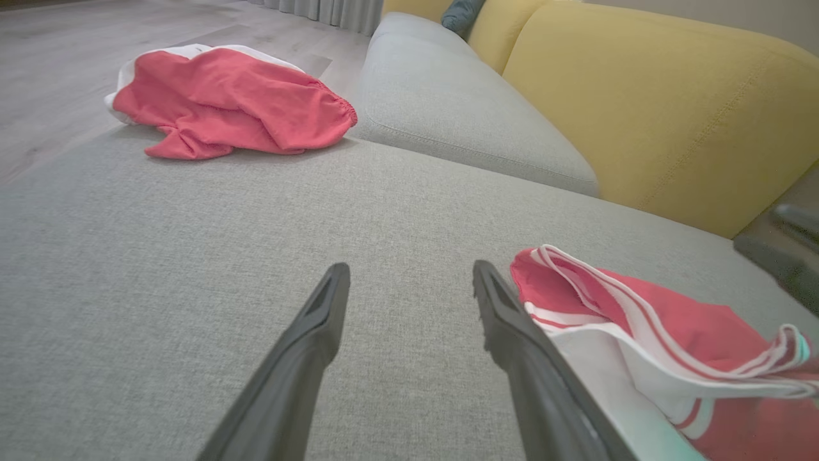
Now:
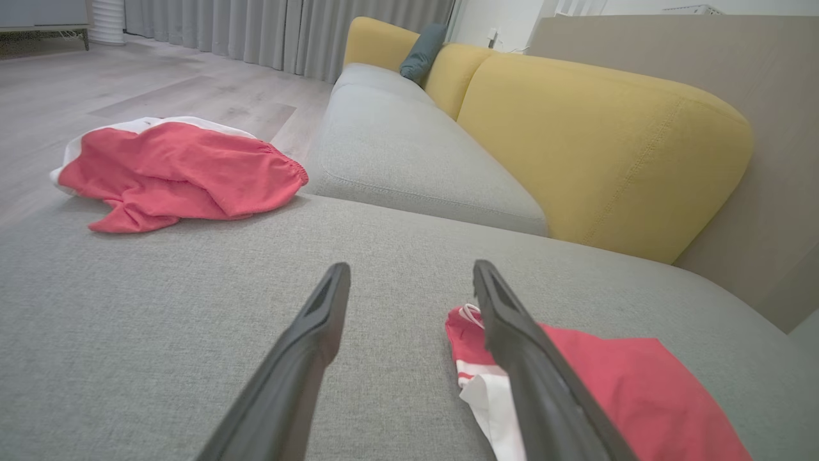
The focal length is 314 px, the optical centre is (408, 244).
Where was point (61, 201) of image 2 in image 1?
[115, 129]
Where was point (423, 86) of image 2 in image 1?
[466, 38]
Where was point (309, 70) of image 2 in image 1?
[345, 21]
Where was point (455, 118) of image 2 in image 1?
[501, 71]
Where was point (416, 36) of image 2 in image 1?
out of view
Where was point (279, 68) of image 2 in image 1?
[315, 18]
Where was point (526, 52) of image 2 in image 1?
[584, 1]
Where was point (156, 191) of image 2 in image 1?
[209, 119]
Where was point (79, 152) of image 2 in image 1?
[132, 77]
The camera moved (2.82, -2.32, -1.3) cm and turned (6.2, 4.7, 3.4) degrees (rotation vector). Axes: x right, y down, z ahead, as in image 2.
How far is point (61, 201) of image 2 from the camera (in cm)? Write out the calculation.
Match in image 1: (115, 129)
Lens distortion: too large to triangulate
Depth ~ 29.2 cm
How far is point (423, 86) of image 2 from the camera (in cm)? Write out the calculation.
Match in image 1: (466, 38)
Lens distortion: small
Without the rotation = (466, 38) rotated by (-6.2, -4.7, -3.4) degrees = (427, 83)
Shift in x = 427 - 423 = 4 px, too small to triangulate
Depth ~ 227.3 cm
